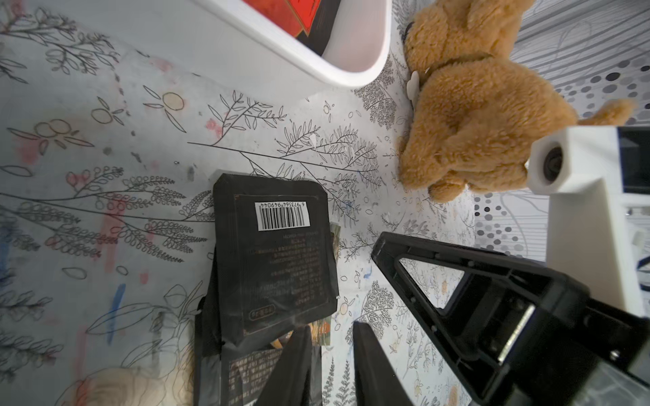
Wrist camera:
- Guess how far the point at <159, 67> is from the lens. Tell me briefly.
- The distance from the camera to the point at <159, 67> is 10 cm.
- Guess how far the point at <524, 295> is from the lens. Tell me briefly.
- The distance from the camera to the point at <524, 295> is 10 cm.
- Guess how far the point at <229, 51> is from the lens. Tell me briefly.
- The distance from the camera to the point at <229, 51> is 9 cm.
